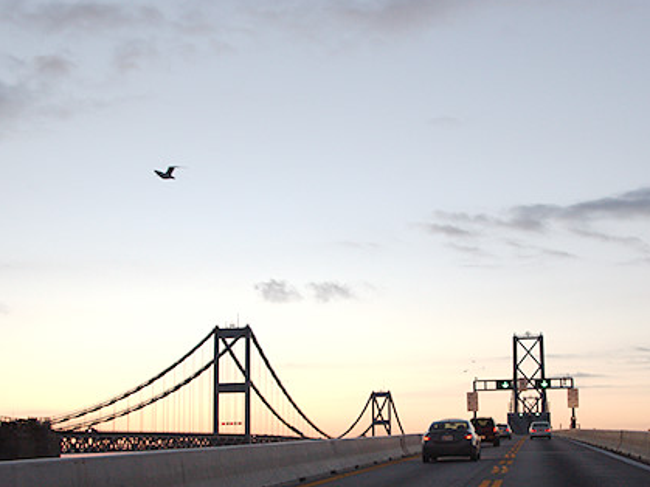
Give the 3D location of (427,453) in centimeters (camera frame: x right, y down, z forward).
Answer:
(358, 738, 3612)

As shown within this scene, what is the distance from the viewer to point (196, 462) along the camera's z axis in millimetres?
17044

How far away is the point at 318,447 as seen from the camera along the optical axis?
2757 centimetres

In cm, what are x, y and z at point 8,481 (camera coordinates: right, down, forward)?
(-323, 246, 1092)

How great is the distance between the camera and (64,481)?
1214 centimetres

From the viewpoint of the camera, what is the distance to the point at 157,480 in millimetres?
15080

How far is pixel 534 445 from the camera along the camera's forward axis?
203 feet

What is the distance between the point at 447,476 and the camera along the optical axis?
24177 millimetres

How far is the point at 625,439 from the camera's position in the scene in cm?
4333

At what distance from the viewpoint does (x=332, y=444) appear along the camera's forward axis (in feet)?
97.6

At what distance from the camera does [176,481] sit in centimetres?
1584

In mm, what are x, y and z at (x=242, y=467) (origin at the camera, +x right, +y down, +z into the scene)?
(-1535, 4213, 19573)
